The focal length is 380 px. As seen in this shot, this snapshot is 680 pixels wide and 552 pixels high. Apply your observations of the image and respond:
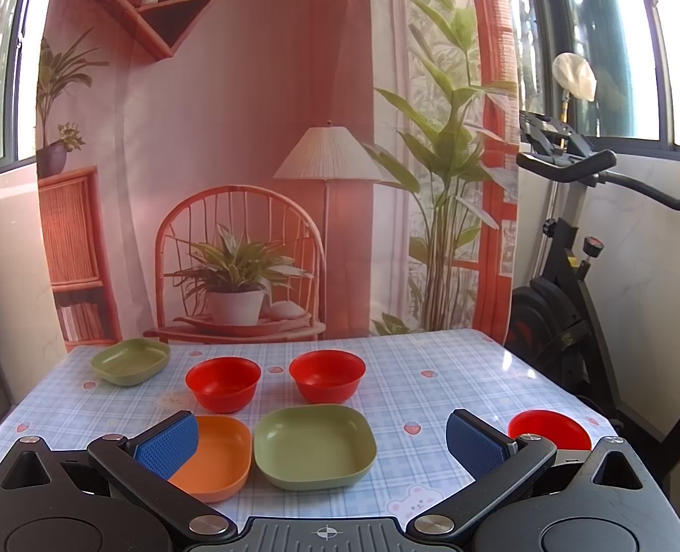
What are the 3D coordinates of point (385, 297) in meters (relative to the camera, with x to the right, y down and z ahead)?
(0.118, 0.054, 0.988)

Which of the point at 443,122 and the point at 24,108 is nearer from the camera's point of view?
the point at 443,122

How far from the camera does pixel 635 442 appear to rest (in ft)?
2.025

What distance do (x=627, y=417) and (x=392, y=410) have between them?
61.0 centimetres

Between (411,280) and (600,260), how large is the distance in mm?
706

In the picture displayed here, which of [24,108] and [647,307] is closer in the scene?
[647,307]

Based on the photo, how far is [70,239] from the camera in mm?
819

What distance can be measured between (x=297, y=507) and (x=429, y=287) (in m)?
0.714

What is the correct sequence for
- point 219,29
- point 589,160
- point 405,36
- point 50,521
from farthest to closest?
point 405,36 > point 219,29 > point 589,160 > point 50,521

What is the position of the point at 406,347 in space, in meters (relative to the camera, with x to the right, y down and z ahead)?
(0.138, 0.145, 0.774)

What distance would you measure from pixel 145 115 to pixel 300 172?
15.88 inches

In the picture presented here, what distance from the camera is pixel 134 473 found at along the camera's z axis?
65 millimetres

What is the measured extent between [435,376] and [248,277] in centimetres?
50.1

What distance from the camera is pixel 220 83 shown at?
77.8cm

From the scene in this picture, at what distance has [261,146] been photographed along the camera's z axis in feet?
2.731

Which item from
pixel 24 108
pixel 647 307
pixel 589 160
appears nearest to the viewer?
pixel 589 160

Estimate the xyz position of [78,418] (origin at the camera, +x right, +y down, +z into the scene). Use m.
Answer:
(-0.429, 0.222, 0.491)

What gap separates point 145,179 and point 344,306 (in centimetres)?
59.0

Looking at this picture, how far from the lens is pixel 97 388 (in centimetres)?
58.6

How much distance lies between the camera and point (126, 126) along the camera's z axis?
2.531 ft

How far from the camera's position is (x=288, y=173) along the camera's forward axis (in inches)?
33.79

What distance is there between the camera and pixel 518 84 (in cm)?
85.9

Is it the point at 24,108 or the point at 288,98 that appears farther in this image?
the point at 24,108
